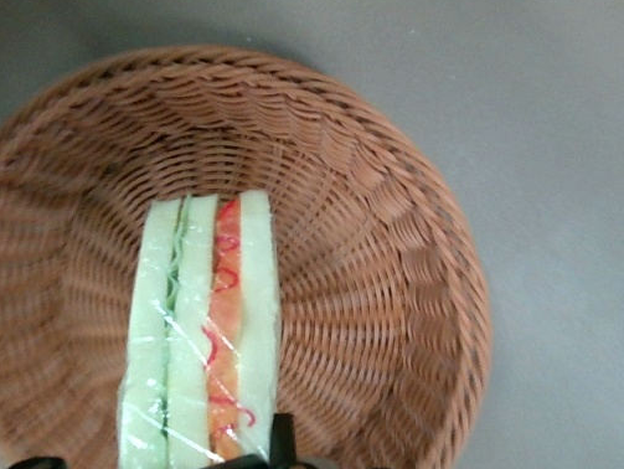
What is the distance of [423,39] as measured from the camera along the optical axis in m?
0.26

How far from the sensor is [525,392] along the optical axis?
0.29 m

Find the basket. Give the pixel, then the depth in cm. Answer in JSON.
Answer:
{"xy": [375, 253], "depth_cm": 26.8}

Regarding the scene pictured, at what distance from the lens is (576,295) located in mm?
278

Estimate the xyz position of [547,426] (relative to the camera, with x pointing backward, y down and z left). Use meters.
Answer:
(-0.292, 0.121, -0.149)

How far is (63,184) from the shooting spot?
0.27 metres

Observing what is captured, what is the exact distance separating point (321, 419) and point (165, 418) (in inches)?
6.34

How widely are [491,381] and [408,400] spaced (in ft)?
0.20

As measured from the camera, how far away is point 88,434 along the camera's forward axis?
11.10 inches

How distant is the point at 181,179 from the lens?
10.91 inches

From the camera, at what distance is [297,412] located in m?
0.29

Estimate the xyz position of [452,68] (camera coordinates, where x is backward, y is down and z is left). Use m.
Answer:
(-0.265, -0.092, -0.078)

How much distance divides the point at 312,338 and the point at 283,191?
8.7cm

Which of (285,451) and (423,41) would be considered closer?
(285,451)

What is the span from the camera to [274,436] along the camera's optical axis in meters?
0.14

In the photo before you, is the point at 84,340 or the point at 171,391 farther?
the point at 84,340

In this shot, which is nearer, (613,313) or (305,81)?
(305,81)

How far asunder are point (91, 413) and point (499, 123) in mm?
289

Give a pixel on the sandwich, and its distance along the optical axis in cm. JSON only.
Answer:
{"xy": [199, 328], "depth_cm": 15.5}
